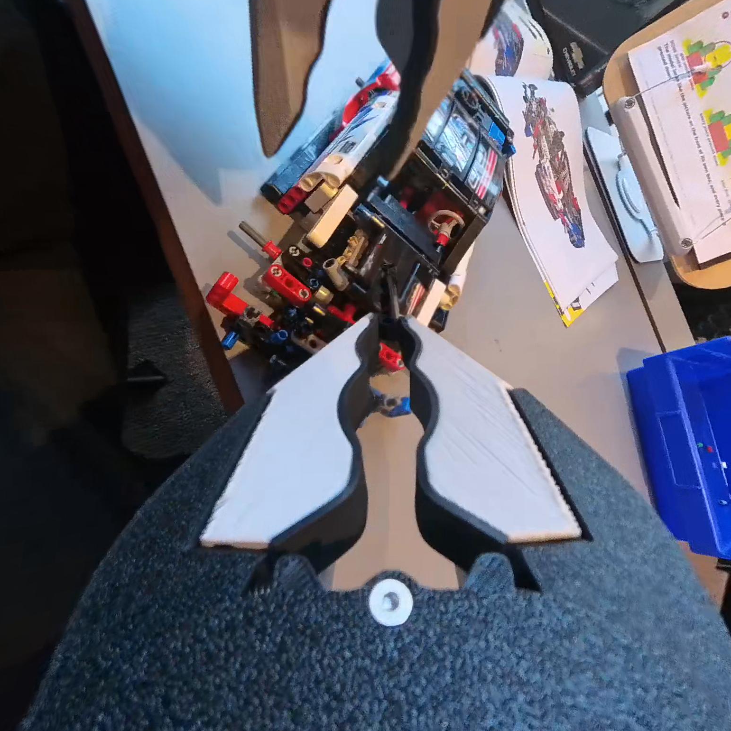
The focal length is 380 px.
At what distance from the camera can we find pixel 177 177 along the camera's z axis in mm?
196

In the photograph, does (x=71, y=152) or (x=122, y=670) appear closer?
(x=122, y=670)

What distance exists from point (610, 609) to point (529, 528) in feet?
0.049

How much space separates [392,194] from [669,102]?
0.489 m

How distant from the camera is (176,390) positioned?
80.2 cm

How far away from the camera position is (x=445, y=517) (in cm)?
6.9

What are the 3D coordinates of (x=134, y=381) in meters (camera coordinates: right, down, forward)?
(-0.387, 0.026, 0.683)

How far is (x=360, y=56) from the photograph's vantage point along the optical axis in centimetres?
29.7

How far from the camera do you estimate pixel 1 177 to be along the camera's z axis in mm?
278

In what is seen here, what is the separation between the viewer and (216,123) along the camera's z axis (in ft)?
0.707

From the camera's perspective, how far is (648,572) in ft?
0.186

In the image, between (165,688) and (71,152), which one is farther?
(71,152)

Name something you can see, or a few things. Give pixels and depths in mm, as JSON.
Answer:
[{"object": "grey table", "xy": [505, 336], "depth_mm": 319}, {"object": "thin black rod", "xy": [392, 292], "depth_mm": 154}]

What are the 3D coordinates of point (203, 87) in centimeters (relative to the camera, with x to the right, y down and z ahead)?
(-8.8, -15.3, 21.5)

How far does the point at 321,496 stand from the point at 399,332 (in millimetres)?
77

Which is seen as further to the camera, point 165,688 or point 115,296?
point 115,296

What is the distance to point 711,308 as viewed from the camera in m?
1.449

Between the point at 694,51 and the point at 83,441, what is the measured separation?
29.18 inches
